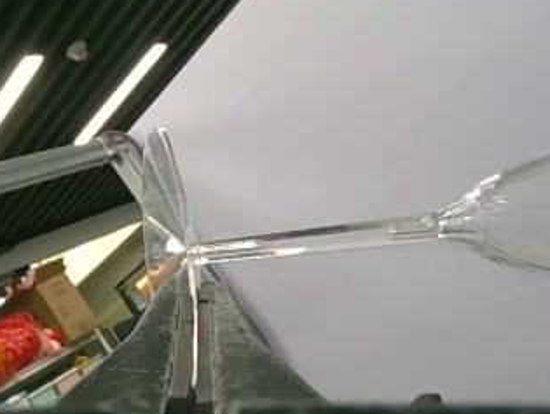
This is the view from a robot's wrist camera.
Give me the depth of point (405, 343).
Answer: 88.4 cm
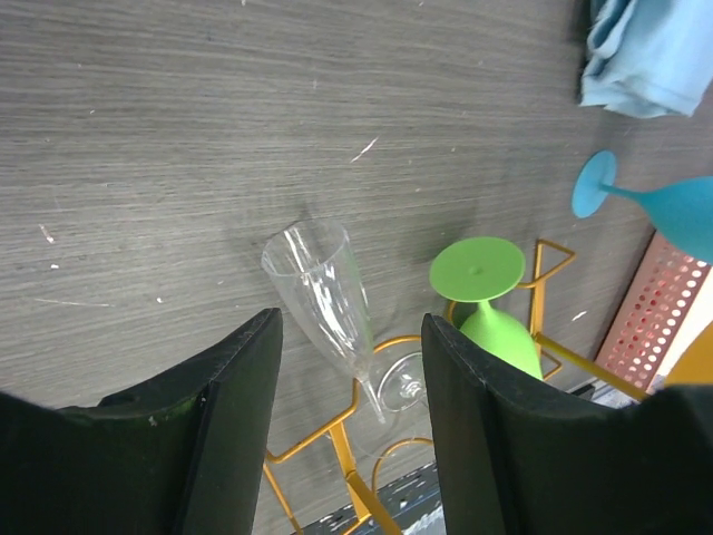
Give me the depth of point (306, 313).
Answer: 26.9 cm
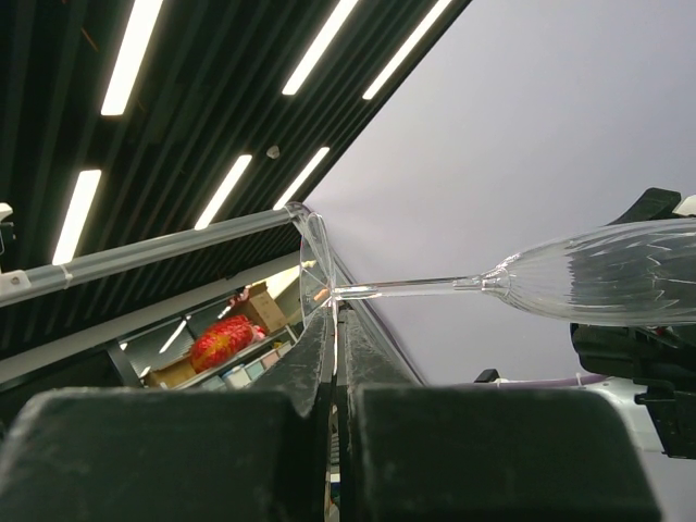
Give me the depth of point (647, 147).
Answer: 60.1 cm
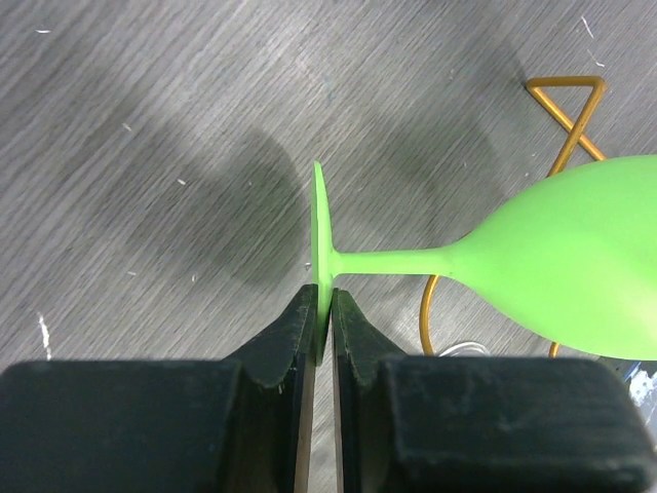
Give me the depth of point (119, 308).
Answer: 16.8 cm
